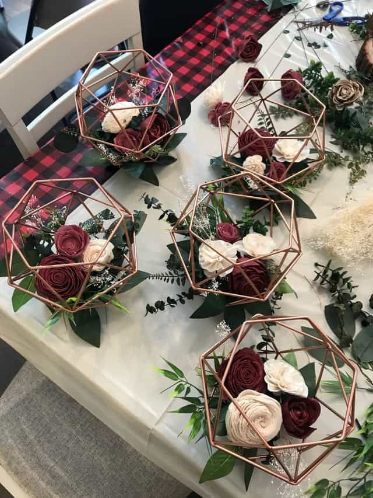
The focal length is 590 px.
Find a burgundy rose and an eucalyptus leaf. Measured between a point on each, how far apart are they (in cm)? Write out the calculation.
Burgundy rose: at (243, 372), depth ≈ 77.8 cm
Eucalyptus leaf: at (87, 326), depth ≈ 87.9 cm
Gap across the image ≈ 22.8 cm
Depth gap = 87.9 - 77.8 = 10.1 cm
Distance = √(gap across the image² + depth gap²) = √(22.8² + 10.1²) = 24.9 cm
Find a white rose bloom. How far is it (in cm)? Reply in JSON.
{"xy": [257, 417], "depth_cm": 74.4}
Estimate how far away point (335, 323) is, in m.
0.923
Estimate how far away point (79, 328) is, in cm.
87.8
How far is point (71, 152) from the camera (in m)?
1.066
